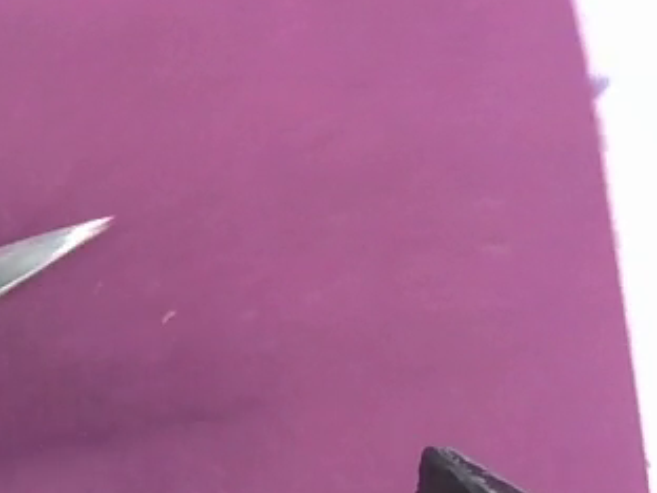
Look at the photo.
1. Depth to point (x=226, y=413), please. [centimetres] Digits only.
22
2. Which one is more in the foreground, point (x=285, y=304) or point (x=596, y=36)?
point (x=285, y=304)
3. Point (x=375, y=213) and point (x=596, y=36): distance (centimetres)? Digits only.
10
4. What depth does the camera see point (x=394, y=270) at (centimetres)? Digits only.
24
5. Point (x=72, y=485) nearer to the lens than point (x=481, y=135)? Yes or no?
yes
